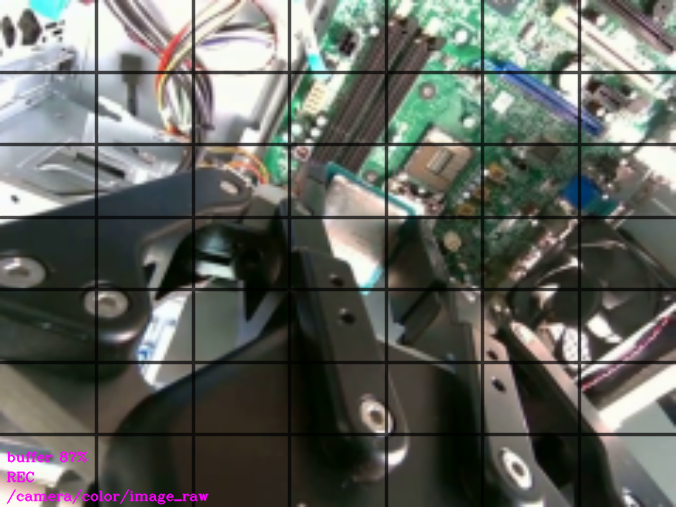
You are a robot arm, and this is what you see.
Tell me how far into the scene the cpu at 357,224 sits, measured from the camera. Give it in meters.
0.150 m
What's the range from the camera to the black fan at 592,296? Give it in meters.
0.264 m
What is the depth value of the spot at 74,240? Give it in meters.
0.070 m
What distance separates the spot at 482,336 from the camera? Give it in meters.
0.103 m
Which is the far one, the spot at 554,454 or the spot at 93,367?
the spot at 554,454
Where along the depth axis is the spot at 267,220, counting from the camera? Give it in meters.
0.113 m
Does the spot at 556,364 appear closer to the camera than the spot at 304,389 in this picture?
nope
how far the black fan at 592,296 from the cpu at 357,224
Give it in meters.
0.196 m
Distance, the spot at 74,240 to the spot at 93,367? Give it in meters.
0.022 m
